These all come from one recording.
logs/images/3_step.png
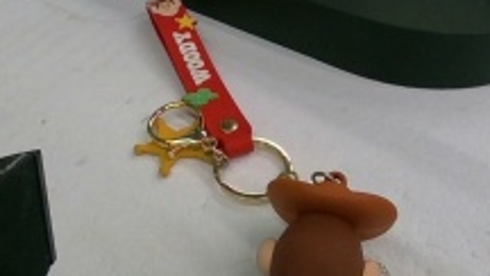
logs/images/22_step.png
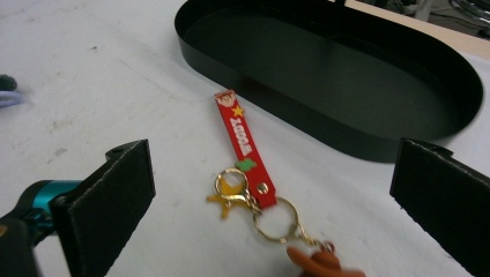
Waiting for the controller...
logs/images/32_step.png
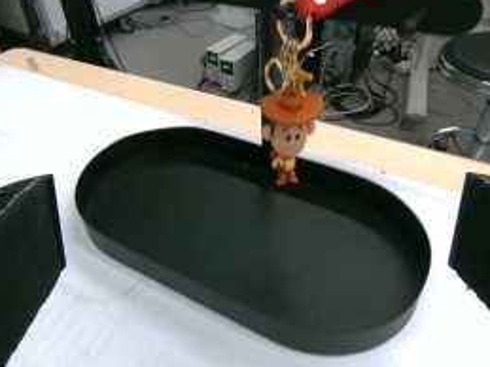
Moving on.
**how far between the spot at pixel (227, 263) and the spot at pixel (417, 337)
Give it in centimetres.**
13.8 cm.

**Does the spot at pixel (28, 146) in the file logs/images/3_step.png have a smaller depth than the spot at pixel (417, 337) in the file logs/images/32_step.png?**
Yes.

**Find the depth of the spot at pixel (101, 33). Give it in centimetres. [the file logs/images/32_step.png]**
140.8 cm.

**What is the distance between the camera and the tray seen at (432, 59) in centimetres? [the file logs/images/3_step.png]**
21.0 cm.

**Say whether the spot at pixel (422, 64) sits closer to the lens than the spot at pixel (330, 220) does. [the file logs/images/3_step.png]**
No.

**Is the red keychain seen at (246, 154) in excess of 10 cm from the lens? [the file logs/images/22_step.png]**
Yes.

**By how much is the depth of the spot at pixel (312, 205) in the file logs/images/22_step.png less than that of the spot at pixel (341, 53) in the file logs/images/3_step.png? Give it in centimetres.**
5.5 cm.

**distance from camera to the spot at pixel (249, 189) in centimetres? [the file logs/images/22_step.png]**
17.3 cm.

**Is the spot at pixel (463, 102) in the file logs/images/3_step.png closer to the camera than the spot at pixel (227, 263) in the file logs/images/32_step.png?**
Yes.

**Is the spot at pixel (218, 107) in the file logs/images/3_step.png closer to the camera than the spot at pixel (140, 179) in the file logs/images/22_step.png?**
No.

